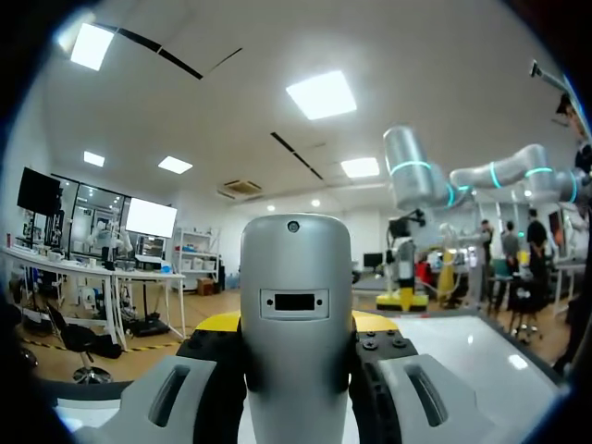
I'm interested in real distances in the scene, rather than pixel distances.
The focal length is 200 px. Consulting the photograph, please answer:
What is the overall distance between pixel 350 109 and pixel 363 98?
21.8 centimetres

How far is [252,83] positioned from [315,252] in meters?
2.221

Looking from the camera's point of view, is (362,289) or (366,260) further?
(366,260)

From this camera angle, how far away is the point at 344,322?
75mm

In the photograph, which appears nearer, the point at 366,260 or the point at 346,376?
the point at 346,376

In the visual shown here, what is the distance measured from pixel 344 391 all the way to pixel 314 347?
35mm

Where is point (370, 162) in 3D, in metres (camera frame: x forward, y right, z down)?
(3.089, 1.201, -1.146)

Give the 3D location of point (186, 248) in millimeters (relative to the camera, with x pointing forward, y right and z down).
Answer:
(4008, -2661, 454)

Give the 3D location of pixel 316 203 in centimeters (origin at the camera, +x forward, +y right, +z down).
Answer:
(515.4, 42.9, -66.0)

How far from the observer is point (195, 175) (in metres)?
3.666

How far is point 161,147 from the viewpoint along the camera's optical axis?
249.8 centimetres

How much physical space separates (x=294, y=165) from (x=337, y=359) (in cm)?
354.8

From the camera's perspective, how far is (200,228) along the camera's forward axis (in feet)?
15.148

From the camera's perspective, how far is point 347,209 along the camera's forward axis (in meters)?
5.192

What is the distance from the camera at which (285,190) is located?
4576 millimetres

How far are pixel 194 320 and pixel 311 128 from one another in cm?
312.3

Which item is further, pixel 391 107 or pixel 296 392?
pixel 391 107

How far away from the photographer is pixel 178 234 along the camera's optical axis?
13.531 ft

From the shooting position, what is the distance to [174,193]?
4.348 m

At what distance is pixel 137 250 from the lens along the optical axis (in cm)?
155.1

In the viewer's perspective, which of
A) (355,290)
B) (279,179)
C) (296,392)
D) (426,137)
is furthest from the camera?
(279,179)

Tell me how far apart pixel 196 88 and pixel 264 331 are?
8.005 ft

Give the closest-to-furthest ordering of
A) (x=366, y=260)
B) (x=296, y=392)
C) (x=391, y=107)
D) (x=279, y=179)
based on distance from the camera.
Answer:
(x=296, y=392)
(x=391, y=107)
(x=279, y=179)
(x=366, y=260)
